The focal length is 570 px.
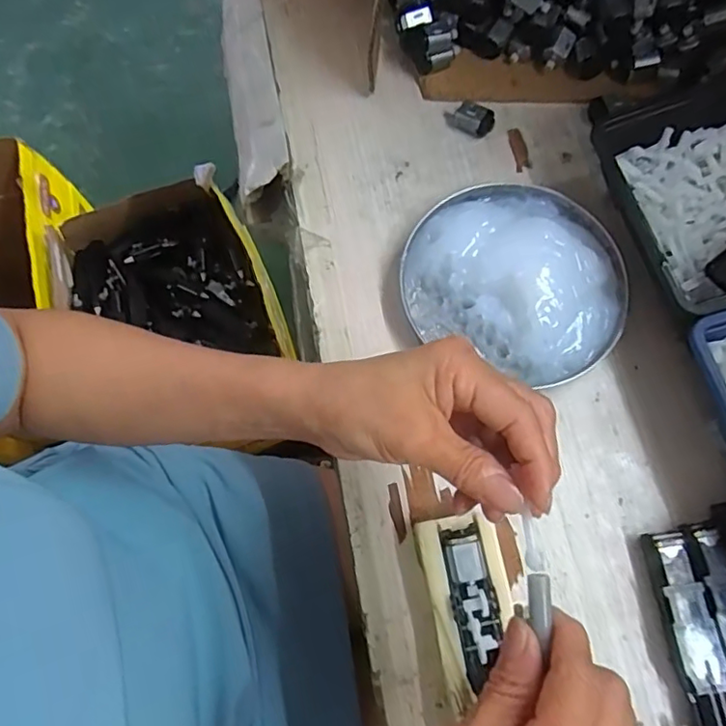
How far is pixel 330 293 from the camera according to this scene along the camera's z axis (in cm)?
39.4

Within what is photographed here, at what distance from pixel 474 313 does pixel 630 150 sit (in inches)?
6.03

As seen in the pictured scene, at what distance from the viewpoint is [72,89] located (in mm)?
1290

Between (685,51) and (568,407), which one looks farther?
(685,51)

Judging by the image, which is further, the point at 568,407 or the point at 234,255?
the point at 234,255

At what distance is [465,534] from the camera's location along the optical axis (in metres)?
0.32

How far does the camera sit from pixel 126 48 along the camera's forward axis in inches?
52.74

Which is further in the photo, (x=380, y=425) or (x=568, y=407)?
(x=568, y=407)

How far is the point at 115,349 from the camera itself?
303 millimetres

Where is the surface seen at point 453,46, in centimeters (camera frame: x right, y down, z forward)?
(6.8, -23.8, 43.1)

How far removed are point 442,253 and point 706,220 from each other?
0.558 feet

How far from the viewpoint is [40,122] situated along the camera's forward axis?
125.7 centimetres

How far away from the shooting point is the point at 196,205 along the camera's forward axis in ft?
2.52

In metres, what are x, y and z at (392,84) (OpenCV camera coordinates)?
(0.023, -0.216, 0.444)

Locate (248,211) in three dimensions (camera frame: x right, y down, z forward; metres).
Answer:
(-0.090, -0.119, 0.451)

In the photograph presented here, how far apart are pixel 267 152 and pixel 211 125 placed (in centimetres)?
93.8

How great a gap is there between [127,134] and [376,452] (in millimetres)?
1284

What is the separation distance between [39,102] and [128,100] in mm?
195

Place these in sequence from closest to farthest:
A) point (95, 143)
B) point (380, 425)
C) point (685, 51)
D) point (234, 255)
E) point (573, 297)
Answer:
point (380, 425) < point (573, 297) < point (685, 51) < point (234, 255) < point (95, 143)

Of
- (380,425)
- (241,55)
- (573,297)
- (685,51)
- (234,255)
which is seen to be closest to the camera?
(380,425)

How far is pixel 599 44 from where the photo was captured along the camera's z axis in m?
0.42

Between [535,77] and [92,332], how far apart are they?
37.0 cm

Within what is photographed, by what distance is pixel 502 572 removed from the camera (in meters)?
0.31
